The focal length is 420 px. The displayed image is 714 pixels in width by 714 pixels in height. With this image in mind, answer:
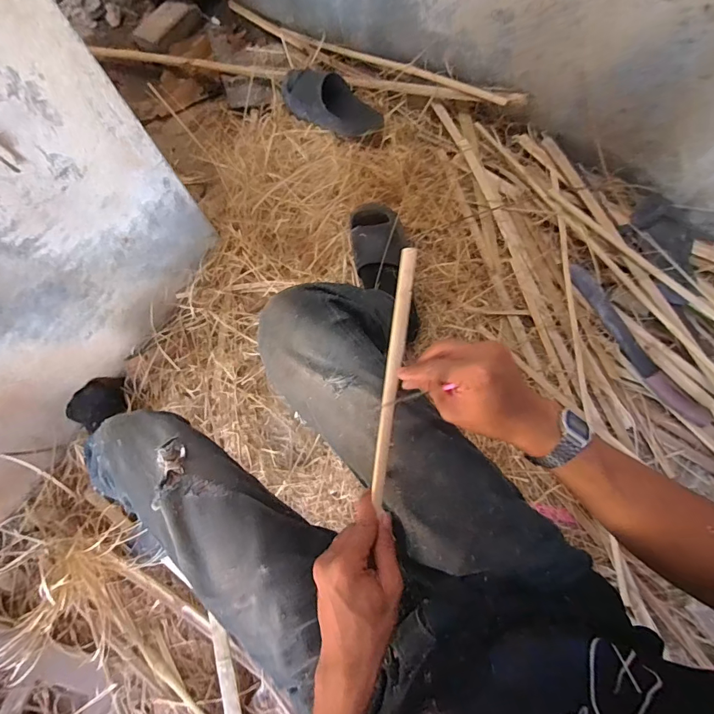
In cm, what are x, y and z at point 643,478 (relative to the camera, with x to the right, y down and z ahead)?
(26.3, 11.1, 38.9)

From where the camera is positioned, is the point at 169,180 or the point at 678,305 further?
the point at 678,305

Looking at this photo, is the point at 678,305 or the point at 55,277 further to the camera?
the point at 678,305

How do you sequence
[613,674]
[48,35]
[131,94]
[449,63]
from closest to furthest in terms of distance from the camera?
[613,674], [48,35], [449,63], [131,94]

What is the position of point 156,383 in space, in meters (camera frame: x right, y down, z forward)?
(-0.440, 0.057, 0.931)

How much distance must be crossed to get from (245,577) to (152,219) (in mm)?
652

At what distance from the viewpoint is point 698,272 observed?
90.6 centimetres

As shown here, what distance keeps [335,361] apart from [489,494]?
0.719ft

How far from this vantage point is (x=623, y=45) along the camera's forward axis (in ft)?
2.532

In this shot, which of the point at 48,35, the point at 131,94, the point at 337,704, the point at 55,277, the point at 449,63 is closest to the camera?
the point at 337,704

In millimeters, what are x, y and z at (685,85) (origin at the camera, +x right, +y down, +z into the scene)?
(588, -485, 760)

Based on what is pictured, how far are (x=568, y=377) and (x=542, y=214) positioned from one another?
1.216 ft

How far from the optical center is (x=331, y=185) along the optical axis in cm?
102.0

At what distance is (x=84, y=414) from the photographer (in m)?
0.920

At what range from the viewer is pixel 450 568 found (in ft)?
1.496

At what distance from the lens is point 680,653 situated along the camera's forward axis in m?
0.735

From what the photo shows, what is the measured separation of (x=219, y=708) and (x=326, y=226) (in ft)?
3.255

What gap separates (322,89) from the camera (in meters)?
0.977

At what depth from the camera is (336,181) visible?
39.77 inches

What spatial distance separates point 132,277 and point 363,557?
28.38 inches

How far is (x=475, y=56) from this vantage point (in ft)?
3.136

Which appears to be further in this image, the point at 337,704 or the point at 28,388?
the point at 28,388

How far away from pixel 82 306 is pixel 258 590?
2.034 ft
